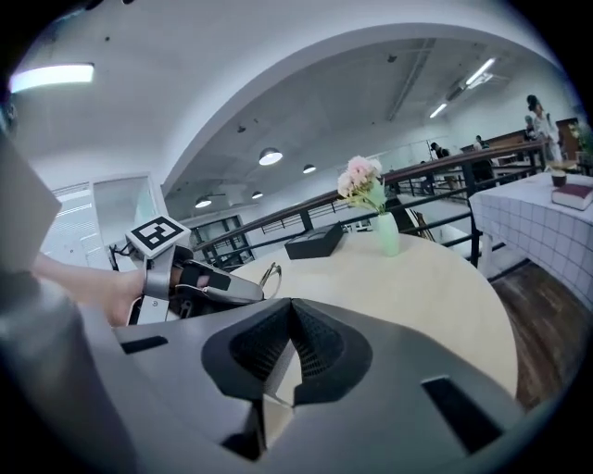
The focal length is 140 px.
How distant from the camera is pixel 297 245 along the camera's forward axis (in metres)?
0.573

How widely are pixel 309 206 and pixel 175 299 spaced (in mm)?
915

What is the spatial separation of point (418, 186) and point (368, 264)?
187.80 inches

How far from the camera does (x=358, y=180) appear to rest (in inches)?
13.71

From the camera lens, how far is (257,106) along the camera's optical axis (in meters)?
2.139

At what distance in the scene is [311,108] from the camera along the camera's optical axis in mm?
2641

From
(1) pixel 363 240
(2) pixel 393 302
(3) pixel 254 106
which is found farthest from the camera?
(3) pixel 254 106

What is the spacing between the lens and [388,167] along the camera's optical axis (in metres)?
4.369

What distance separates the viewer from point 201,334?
0.051 metres

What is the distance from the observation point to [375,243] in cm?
46.6

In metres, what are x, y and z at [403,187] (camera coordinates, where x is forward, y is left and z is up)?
(3.825, -3.614, 1.500)

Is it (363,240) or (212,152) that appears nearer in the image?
(363,240)

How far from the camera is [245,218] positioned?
6.192 m

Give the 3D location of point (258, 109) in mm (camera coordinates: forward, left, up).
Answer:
(2218, 727, 2469)

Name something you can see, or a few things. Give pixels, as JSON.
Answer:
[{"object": "glasses", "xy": [270, 272]}]

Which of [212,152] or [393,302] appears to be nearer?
[393,302]

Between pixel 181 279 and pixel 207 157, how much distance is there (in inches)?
164.82

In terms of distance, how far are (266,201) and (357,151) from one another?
4309 mm
